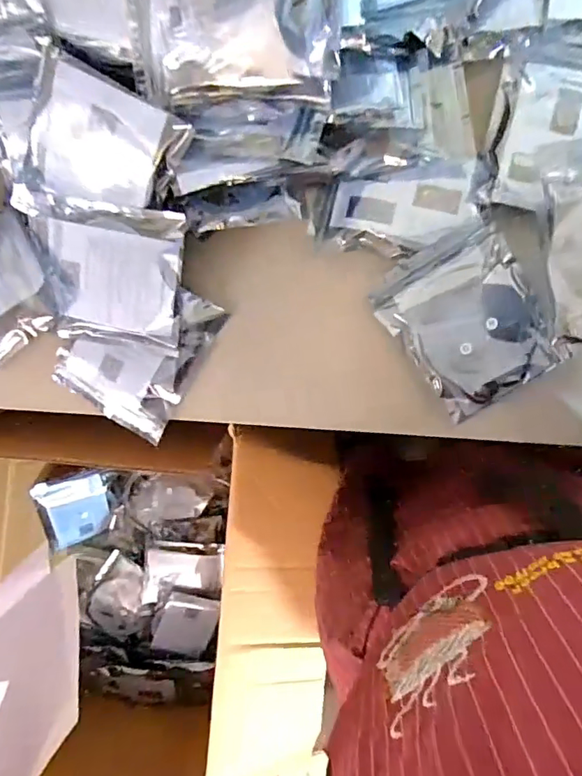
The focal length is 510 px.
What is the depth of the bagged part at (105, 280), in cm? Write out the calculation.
Endpoints: (33, 244), (183, 244)
Actual size ≈ 13.7 cm
Size in pixels = 183 - 33 = 150 px
Distance = focal length × actual size / size in pixels = 510 × 13.7 / 150 = 46.6 cm
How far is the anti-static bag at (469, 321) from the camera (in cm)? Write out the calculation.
Endpoints: (422, 249), (512, 389)
Actual size ≈ 14.6 cm
Size in pixels = √((512 - 422)² + (389 - 249)²) = 166 px
Distance = focal length × actual size / size in pixels = 510 × 14.6 / 166 = 44.9 cm
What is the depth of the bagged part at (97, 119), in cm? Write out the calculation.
Endpoints: (37, 79), (188, 145)
Actual size ≈ 13.6 cm
Size in pixels = √((188 - 37)² + (145 - 79)²) = 165 px
Distance = focal length × actual size / size in pixels = 510 × 13.6 / 165 = 42.0 cm
